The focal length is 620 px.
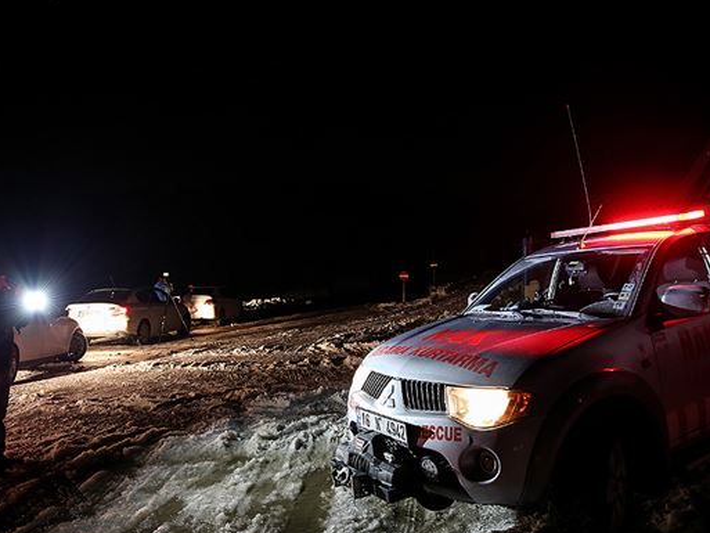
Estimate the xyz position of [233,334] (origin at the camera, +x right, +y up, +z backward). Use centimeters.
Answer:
(-304, -171, -1552)

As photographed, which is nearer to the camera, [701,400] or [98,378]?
[701,400]

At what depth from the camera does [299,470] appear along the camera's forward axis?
505cm

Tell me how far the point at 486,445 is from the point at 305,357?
7.09m

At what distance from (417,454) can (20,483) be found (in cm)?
362

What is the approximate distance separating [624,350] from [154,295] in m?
14.0

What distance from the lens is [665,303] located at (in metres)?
3.70

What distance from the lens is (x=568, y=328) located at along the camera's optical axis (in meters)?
3.61

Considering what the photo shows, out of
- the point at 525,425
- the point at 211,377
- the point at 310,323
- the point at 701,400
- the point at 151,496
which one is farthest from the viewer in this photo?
the point at 310,323

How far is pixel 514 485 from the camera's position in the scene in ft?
9.89

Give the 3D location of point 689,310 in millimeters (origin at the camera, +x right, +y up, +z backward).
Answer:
(2019, -269, -3672)

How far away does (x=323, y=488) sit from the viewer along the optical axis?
472 centimetres

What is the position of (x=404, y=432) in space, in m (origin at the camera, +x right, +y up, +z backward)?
(0.28, -0.94, -3.46)

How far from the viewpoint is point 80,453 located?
227 inches

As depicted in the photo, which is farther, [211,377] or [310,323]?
[310,323]

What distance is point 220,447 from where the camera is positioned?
5.67 metres

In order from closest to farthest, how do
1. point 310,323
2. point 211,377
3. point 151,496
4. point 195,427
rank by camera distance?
point 151,496, point 195,427, point 211,377, point 310,323

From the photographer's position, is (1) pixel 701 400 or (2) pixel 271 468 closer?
(1) pixel 701 400

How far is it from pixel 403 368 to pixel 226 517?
1790mm

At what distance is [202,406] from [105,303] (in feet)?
26.5

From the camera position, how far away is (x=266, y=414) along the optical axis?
21.9 ft

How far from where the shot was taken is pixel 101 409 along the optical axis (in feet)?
24.6

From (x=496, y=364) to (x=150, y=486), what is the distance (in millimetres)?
3195
